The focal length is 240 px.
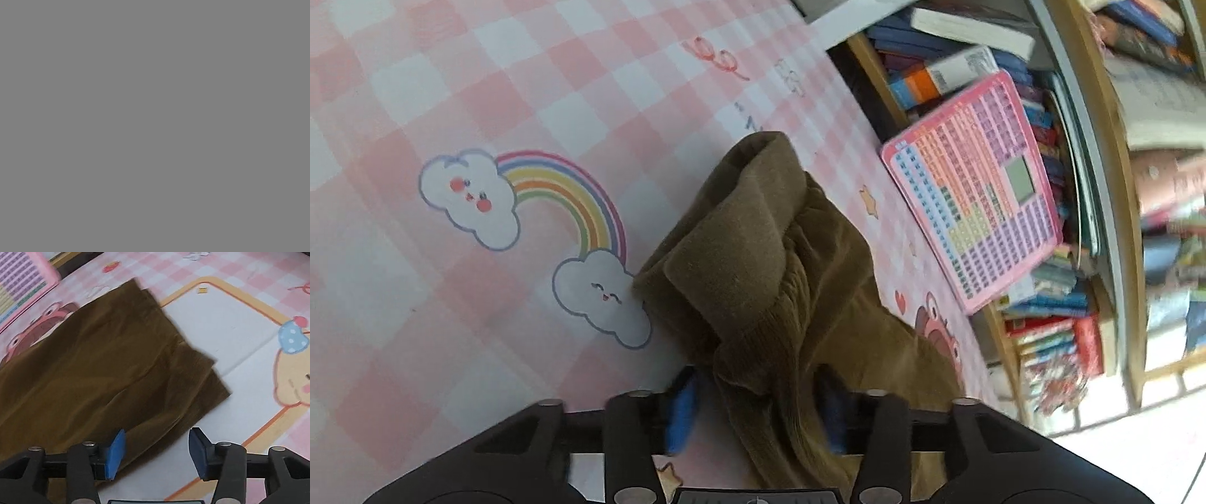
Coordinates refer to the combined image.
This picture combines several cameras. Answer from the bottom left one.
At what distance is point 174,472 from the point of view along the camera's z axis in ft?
0.564

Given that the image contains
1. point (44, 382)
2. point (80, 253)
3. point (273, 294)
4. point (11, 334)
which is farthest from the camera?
point (80, 253)

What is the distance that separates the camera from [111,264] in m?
0.440

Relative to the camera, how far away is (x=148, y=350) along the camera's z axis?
0.789ft

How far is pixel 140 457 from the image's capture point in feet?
0.622

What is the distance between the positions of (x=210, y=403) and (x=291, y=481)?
129 mm

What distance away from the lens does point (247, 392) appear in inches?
7.36

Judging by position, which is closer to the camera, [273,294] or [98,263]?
[273,294]

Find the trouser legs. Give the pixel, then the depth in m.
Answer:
(97,366), 0.255 m

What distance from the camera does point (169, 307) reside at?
0.286 metres

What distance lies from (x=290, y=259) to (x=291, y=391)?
0.659ft

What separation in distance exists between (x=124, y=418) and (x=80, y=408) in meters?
0.049

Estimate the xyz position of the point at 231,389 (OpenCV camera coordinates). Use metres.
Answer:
(0.062, 0.009, 0.195)

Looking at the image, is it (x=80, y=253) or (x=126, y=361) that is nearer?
(x=126, y=361)

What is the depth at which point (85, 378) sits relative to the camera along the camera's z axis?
0.251m

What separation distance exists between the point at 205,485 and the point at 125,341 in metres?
0.167

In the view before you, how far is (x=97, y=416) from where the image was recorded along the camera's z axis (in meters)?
0.210

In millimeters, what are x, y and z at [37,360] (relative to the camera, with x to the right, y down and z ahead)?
(-146, -21, 283)
